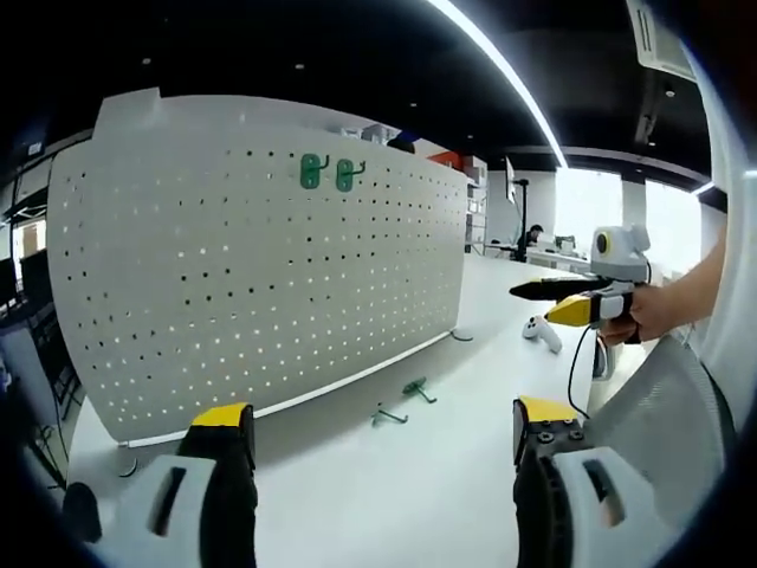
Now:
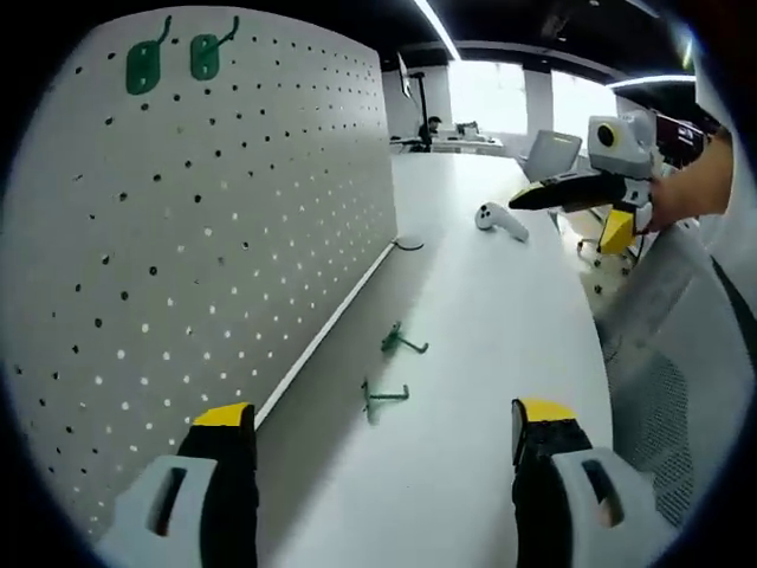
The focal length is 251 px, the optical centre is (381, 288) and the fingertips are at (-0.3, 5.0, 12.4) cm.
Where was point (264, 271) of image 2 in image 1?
[333, 317]
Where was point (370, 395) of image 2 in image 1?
[380, 410]
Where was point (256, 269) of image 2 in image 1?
[328, 313]
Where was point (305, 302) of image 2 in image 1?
[354, 348]
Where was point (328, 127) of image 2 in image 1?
[415, 234]
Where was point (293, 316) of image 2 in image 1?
[342, 353]
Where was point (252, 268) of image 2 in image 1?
[326, 312]
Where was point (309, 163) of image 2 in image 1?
[397, 257]
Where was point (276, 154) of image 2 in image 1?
[375, 247]
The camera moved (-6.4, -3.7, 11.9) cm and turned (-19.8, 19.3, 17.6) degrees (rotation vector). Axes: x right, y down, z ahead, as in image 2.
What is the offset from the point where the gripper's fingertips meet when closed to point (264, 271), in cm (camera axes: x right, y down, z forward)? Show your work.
Same point in image 1: (333, 317)
Lens distortion: too large to triangulate
Estimated depth ≈ 20.1 cm
Right of the camera ≈ -10.2 cm
Down from the camera ≈ -1.5 cm
Offset = (right, down, depth) − fingertips = (-10.2, -1.5, 20.1) − (-0.3, 5.0, 12.4) = (-9.9, -6.5, 7.7) cm
Between the fingers? no
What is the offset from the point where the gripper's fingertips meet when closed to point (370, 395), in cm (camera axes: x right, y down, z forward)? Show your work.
Same point in image 1: (380, 410)
Lens distortion: too large to triangulate
Estimated depth ≈ 22.2 cm
Right of the camera ≈ -1.0 cm
Down from the camera ≈ 10.0 cm
Offset = (right, down, depth) − fingertips = (-1.0, 10.0, 22.2) − (-0.3, 5.0, 12.4) = (-0.7, 5.0, 9.8) cm
Between the fingers? no
